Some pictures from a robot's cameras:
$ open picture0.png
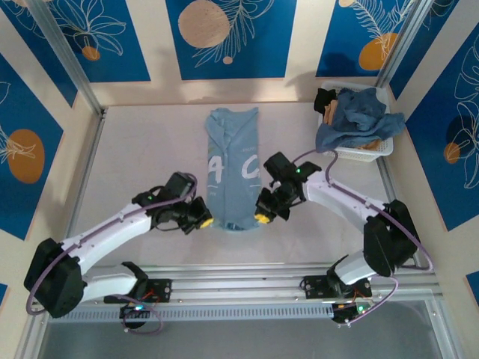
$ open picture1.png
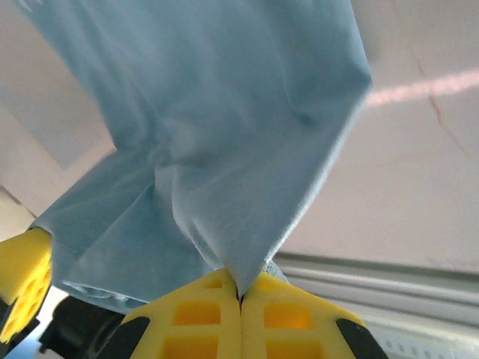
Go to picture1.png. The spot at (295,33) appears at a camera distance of 13.1 centimetres.
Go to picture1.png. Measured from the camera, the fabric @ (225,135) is 17.9 centimetres away.
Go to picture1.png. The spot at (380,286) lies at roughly 24.0 centimetres from the camera.
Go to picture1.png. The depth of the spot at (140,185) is 20.6 centimetres.
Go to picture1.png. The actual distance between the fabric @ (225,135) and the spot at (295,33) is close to 7.0 centimetres.
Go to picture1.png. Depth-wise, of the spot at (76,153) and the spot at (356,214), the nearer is the spot at (356,214).
